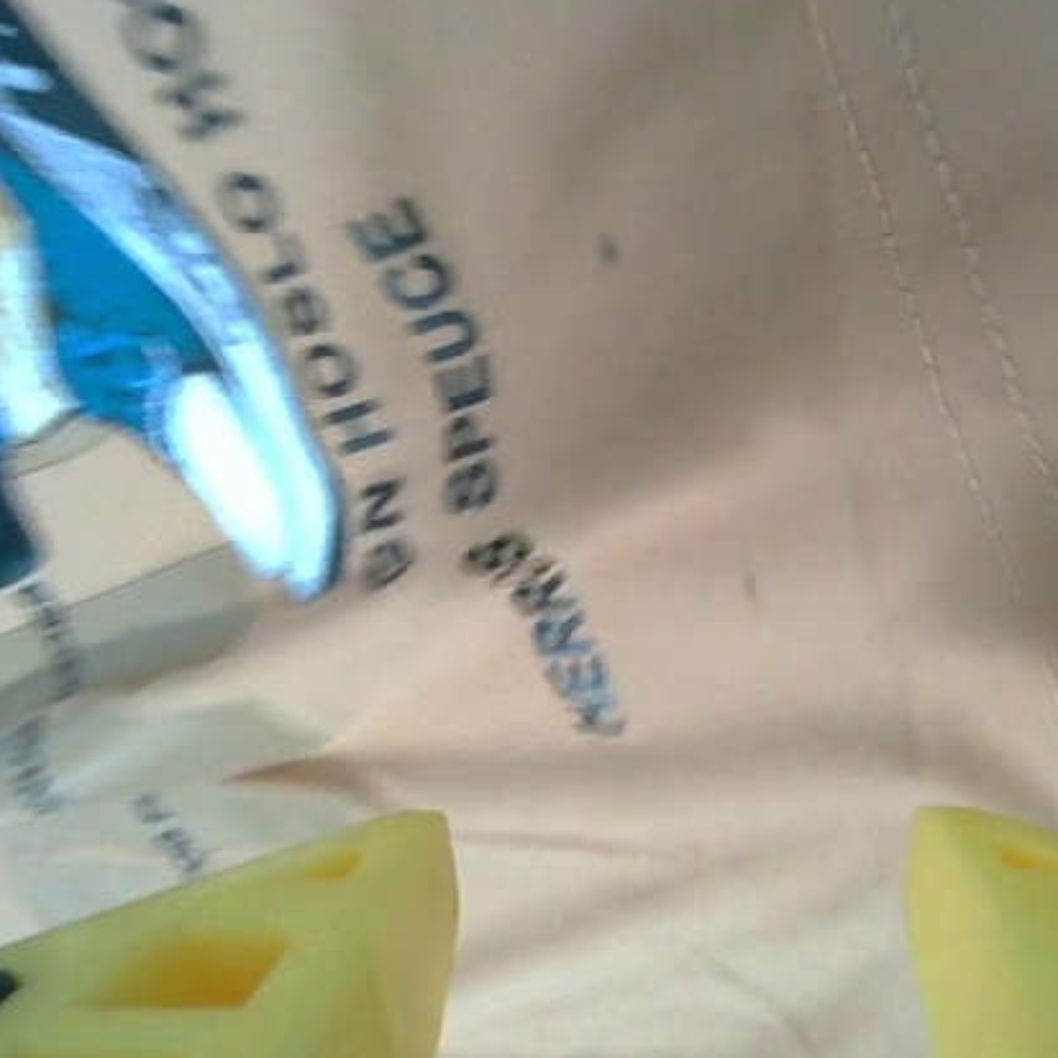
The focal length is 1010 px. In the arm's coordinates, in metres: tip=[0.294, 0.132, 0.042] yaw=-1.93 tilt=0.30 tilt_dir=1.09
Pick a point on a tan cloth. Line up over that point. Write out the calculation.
Tan cloth: pixel (739, 139)
Going straight down, the gripper lands at: (755, 666)
Error right in the image ≈ -0.003 m
Error up in the image ≈ 0.061 m
Image right, in the arm's axes = (cos(yaw), sin(yaw)) = (cos(-1.93), sin(-1.93)) = (-0.352, -0.936)
Image up, in the arm's axes = (-sin(yaw), cos(yaw)) = (0.936, -0.352)
Move = error right × image right + error up × image up = -0.003 × (-0.352, -0.936) + 0.061 × (0.936, -0.352) = (0.058, -0.019) m
Target = tip + move = (0.294, 0.132) + (0.058, -0.019) = (0.352, 0.113) m
Distance to move = √(0.058² + (-0.019)²) = 0.061 m
Lined up already (within 0.02 m)? 0.061 ≥ 0.02, so no
